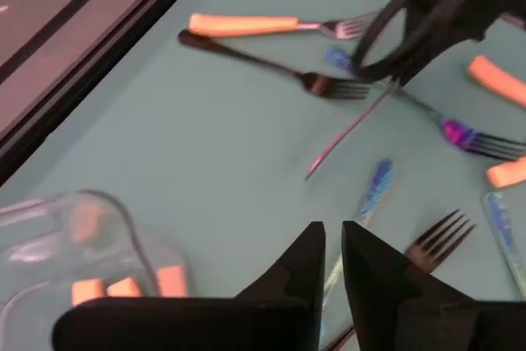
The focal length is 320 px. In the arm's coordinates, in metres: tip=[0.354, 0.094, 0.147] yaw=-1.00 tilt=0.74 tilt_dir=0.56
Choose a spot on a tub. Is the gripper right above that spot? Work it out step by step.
Tub: at (46, 243)
Going straight down, the gripper lands at: (313, 275)
Offset right in the image ≈ -0.224 m
Offset up in the image ≈ 0.025 m
Image right, in the arm's axes = (cos(yaw), sin(yaw)) = (cos(-1.00), sin(-1.00)) = (0.540, -0.841)
Image up, in the arm's axes = (-sin(yaw), cos(yaw)) = (0.841, 0.540)
Move = offset right * image right + offset up * image up = -0.224 * (0.540, -0.841) + 0.025 * (0.841, 0.540) = (-0.100, 0.202) m
Target = tip + move = (0.354, 0.094) + (-0.100, 0.202) = (0.254, 0.296) m
Distance to move = sqrt((-0.100)^2 + 0.202^2) = 0.225 m
Lined up (within 0.02 m)? 0.225 >= 0.02, so no
